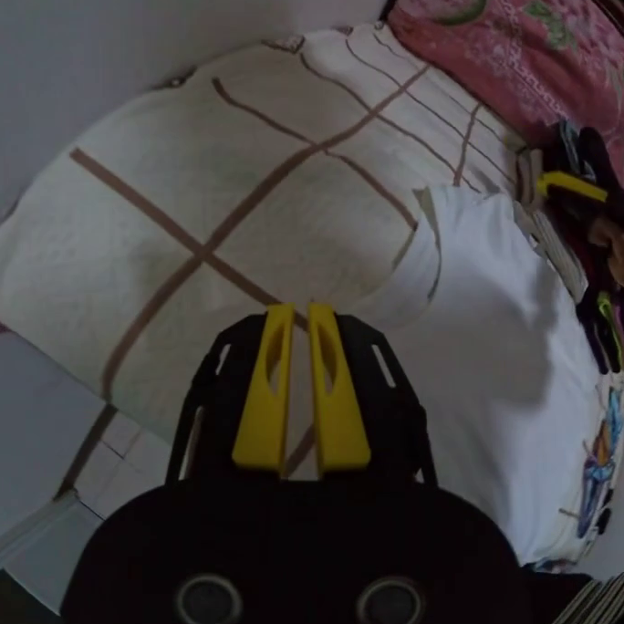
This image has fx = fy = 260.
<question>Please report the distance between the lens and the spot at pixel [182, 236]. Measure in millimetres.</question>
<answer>Around 218 mm.</answer>
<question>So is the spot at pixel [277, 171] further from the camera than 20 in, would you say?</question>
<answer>No.</answer>
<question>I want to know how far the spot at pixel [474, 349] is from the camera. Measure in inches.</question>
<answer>About 11.6 in from the camera.</answer>
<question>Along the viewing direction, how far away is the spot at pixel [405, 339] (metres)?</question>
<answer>I'd say 0.268 m.</answer>
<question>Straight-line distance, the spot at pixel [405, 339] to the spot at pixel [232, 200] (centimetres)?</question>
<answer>Looks like 23.3 cm.</answer>
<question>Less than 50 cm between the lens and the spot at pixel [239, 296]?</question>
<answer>Yes.</answer>
